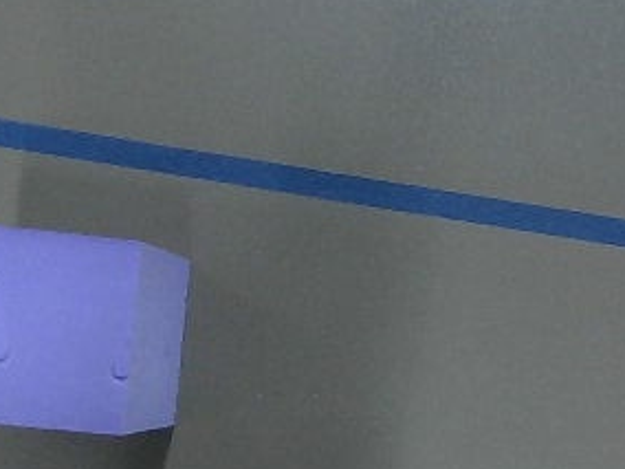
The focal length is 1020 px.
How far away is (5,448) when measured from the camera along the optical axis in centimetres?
38.3

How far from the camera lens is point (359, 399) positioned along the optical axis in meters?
0.368

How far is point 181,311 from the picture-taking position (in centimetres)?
37.3

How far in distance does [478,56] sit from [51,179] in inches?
6.40

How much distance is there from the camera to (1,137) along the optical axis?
397 mm

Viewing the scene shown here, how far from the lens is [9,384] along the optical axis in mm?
323

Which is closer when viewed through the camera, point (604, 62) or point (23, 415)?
point (23, 415)

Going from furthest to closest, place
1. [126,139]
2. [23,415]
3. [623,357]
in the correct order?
[126,139], [623,357], [23,415]

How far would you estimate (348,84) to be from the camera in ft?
1.256

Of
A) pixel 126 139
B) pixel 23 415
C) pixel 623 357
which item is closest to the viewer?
pixel 23 415

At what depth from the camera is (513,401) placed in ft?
1.183

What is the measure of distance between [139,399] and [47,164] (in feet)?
0.351

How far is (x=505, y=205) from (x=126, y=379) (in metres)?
0.147

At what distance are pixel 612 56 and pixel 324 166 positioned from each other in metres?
0.114

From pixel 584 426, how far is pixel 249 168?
0.507 feet

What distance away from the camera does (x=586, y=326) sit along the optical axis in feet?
1.183

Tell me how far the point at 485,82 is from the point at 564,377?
0.369 ft

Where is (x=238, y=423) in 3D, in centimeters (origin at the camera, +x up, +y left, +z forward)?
(-6.9, 2.7, 37.3)

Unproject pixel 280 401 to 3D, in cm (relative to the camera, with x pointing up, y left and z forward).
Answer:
(-6.1, 1.2, 37.2)

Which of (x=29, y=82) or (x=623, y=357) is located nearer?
(x=623, y=357)

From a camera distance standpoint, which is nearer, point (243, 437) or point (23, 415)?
point (23, 415)

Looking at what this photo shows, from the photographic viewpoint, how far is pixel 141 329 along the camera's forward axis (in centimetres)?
32.8

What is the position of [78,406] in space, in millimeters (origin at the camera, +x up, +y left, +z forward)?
(-53, 71, 319)
